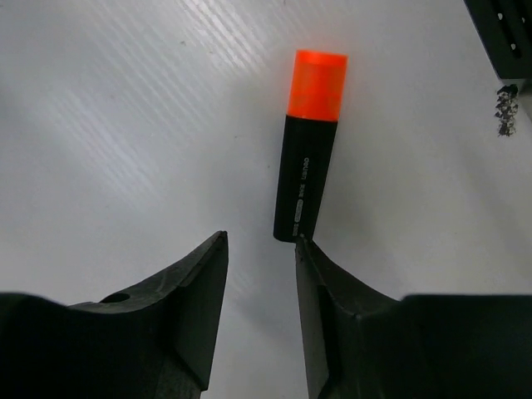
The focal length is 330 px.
the orange-black highlighter at pixel <307, 150> left-right offset from the jaws = right: 2.3 cm
fingertip-to-tiny grey scrap at pixel <504, 109> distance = 15.4 cm
approach-axis distance from the gripper tips to the orange-black highlighter at pixel <307, 150> = 4.7 cm
